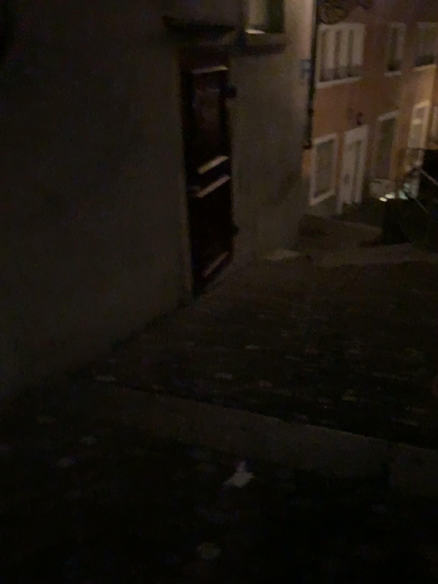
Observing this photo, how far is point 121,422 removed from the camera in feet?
7.36

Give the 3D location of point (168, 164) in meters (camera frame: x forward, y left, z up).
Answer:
(3.53, 0.36, 0.88)

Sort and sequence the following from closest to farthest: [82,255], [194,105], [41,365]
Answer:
1. [41,365]
2. [82,255]
3. [194,105]

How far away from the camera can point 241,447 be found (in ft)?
6.82

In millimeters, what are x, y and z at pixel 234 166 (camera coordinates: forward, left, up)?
(4840, -168, 1181)

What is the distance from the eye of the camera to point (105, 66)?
8.75 ft

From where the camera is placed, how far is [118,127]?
9.40 feet

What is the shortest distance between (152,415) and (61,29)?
1.87 m

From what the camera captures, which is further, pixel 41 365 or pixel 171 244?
pixel 171 244

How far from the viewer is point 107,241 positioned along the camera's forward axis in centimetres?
294

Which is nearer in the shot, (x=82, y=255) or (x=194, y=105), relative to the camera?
(x=82, y=255)

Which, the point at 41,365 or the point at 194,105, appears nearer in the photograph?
the point at 41,365

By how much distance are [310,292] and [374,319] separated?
0.87m

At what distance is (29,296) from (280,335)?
71.3 inches

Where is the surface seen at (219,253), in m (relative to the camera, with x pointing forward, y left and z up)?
(4.66, -0.01, 0.31)

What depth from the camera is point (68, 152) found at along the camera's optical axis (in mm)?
2484

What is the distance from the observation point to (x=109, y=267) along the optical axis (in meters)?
3.00

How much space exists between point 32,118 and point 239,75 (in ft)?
9.19

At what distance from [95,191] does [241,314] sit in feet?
5.40

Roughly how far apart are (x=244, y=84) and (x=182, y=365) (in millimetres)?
2958

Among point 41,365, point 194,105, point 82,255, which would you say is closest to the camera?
point 41,365

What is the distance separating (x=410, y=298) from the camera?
4.38m

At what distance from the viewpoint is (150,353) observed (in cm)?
311
